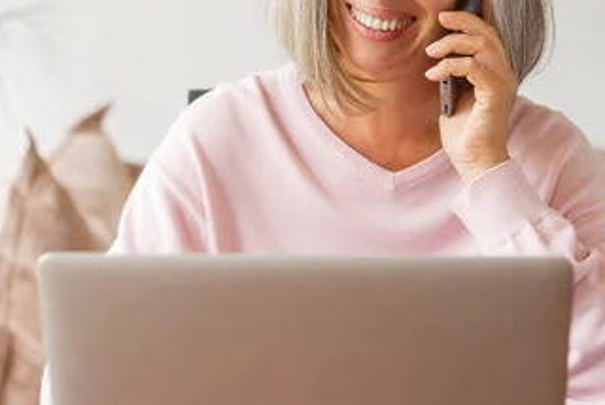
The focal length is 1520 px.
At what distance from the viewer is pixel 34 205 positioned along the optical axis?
252 centimetres

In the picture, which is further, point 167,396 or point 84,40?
point 84,40

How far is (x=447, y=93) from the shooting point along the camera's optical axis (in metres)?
1.60

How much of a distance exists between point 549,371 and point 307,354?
0.54 ft

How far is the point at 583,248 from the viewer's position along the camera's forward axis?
1497 millimetres

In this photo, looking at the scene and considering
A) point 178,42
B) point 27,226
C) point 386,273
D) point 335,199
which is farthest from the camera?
point 178,42

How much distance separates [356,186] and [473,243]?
0.14 meters

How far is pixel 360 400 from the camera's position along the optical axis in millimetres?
1022

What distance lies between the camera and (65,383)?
1.04 m

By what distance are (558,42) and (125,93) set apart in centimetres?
108

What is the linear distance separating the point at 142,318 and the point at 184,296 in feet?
0.10

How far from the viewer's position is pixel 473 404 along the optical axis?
40.2 inches

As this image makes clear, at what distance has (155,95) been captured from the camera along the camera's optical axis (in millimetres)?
3796

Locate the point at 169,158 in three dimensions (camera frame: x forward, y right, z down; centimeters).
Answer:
(168, -15, -5)

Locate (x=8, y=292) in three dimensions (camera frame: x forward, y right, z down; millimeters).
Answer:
(2498, -476, 145)

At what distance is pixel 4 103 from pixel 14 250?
1.36m

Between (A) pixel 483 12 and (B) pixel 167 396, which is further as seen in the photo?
(A) pixel 483 12

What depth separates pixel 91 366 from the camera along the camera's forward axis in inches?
40.4

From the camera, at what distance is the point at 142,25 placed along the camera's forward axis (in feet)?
12.4

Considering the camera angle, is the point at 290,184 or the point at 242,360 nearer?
the point at 242,360

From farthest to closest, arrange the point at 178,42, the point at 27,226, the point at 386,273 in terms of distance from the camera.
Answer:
the point at 178,42
the point at 27,226
the point at 386,273

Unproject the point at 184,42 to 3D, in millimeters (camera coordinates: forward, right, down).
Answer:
(3776, -292, -396)

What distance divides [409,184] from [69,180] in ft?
4.43
